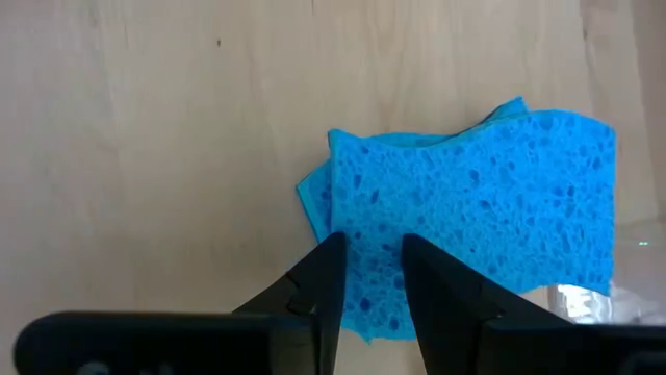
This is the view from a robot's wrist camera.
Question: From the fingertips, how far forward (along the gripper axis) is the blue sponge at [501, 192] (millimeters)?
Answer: About 23 millimeters.

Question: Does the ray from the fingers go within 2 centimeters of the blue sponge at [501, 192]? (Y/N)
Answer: N.

